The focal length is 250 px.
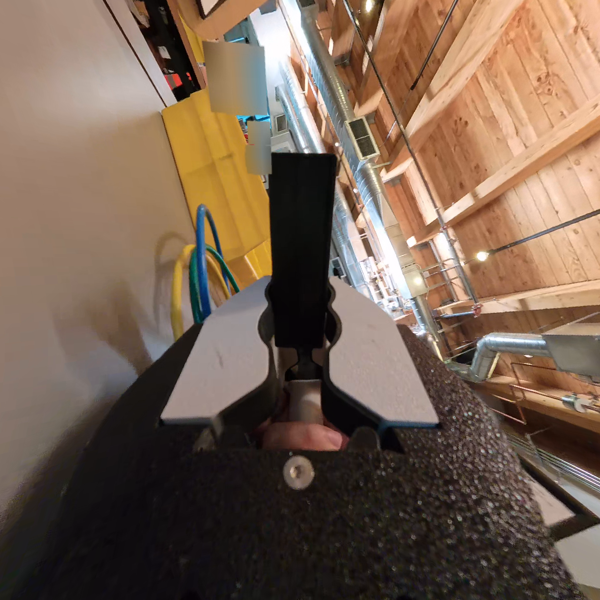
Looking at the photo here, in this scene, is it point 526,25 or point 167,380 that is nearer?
point 167,380

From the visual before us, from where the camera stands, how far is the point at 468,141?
2924mm

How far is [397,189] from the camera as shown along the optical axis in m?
4.466

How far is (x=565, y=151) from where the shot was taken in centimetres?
206.2

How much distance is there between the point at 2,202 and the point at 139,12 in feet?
14.617

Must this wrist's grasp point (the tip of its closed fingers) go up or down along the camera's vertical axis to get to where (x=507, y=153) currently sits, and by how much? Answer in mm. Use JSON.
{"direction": "up", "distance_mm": 1484}

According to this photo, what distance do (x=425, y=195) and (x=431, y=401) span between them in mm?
4644

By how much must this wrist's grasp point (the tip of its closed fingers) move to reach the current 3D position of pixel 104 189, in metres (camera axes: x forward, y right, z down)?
(0.006, -0.116, -0.055)

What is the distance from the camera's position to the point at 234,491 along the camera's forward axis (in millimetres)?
46

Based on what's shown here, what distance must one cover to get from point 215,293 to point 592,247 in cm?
328.3

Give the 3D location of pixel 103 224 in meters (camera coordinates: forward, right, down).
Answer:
(0.136, -0.106, -0.040)

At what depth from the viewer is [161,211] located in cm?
22.9

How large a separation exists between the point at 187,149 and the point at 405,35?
15.044 feet

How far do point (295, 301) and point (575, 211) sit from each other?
3.297 m

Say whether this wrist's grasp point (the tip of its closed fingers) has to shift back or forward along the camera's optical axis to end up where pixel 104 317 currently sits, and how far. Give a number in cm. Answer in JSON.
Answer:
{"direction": "back", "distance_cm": 3.2}

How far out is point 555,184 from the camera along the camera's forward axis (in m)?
2.281

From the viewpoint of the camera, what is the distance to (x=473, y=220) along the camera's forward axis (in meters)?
3.250

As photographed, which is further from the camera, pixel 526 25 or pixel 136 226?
pixel 526 25

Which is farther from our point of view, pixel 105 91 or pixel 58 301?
pixel 105 91

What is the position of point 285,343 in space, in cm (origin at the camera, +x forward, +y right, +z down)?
(12.2, -0.7, 2.1)

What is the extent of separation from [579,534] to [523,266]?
2.477 meters

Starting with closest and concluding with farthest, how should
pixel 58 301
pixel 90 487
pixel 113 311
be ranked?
1. pixel 90 487
2. pixel 58 301
3. pixel 113 311

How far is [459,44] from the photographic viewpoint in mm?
2286

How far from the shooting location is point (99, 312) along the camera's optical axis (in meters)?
0.109

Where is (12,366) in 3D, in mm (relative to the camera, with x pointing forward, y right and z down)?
(70, -80, 18)

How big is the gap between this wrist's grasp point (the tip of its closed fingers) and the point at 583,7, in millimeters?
3268

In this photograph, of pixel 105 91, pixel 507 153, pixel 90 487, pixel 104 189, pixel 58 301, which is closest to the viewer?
pixel 90 487
